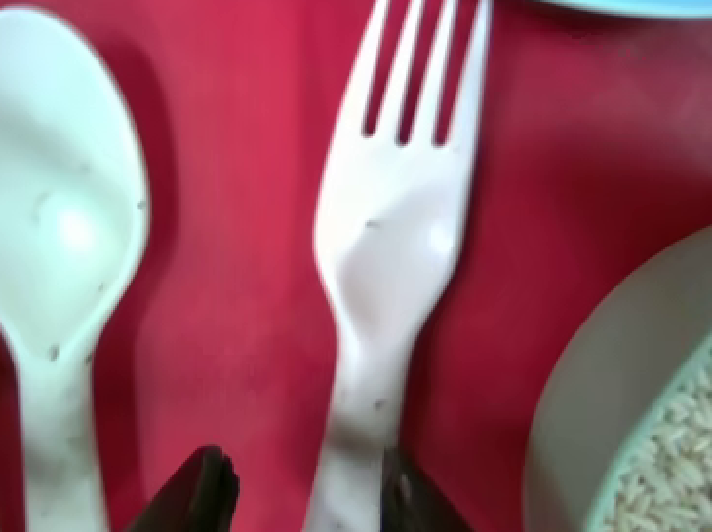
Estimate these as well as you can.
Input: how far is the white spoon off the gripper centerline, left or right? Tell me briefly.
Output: About 4.2 centimeters left, I think.
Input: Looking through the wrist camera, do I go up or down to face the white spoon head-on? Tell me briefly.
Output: Up, toward the white spoon.
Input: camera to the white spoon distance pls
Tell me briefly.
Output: 10.4 centimeters, roughly.
